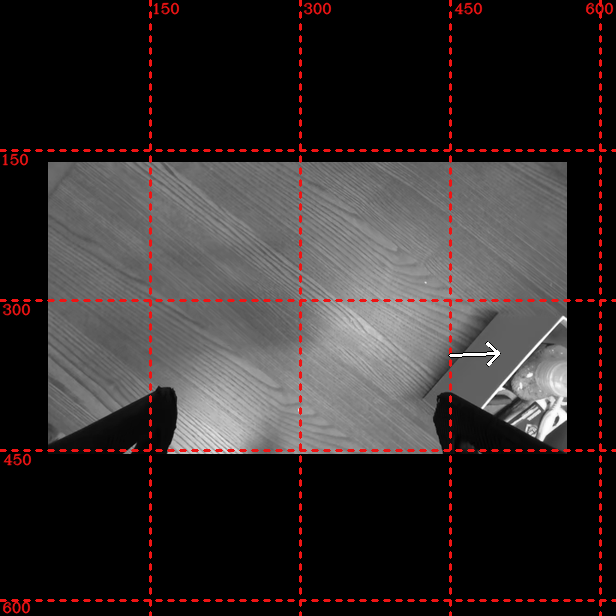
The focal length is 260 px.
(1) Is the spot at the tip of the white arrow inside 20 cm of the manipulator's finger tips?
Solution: nope
